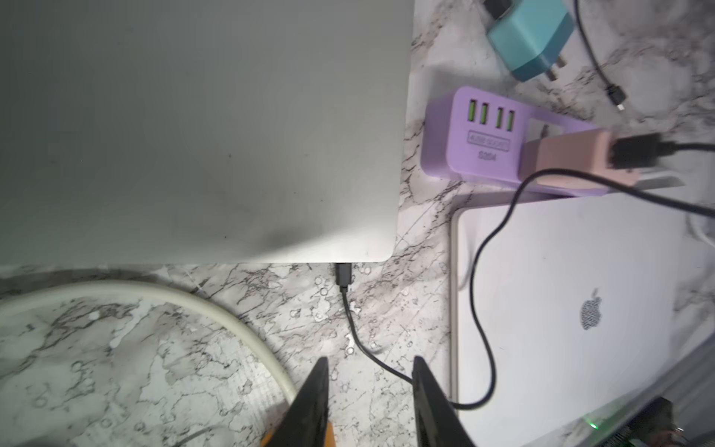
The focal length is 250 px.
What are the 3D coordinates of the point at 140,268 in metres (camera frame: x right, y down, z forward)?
(-0.119, 0.020, 0.132)

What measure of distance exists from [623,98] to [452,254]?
223 mm

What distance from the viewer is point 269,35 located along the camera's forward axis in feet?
0.418

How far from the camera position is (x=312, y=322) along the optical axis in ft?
0.549

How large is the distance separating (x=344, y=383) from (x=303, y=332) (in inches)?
1.98

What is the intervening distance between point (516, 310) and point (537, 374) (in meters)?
0.070

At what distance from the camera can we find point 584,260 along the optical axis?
22.9 centimetres

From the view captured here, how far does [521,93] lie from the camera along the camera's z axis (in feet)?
0.654

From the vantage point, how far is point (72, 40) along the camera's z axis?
10.2cm

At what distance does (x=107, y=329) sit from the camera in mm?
131

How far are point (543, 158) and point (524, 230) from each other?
6.6 centimetres

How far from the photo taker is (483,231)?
18.8 cm

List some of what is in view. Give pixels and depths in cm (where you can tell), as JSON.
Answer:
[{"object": "purple strip", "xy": [476, 131], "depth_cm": 15.5}, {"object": "cable", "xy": [471, 278]}, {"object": "counter", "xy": [155, 368], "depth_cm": 14.0}, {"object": "pink adapter", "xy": [564, 158], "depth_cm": 14.3}]

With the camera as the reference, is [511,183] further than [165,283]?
Yes

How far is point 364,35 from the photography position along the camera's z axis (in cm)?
14.2

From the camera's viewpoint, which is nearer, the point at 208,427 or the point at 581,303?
the point at 208,427

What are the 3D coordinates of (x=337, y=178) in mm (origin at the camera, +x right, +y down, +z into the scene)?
(-15, -27, 148)

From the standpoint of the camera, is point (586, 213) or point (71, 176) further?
point (586, 213)
